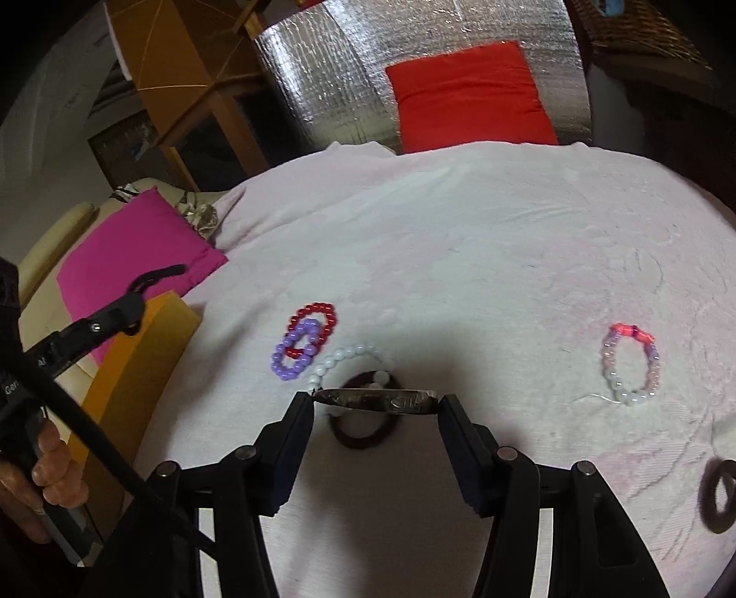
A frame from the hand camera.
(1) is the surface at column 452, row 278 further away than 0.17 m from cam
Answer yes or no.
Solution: Yes.
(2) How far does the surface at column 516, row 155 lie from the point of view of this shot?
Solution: 38.2 cm.
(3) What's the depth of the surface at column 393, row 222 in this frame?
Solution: 33.1 cm.
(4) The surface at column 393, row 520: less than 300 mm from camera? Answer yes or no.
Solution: Yes.
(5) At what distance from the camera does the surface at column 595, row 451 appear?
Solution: 10.3 cm.
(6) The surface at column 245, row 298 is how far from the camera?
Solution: 34.3 cm.
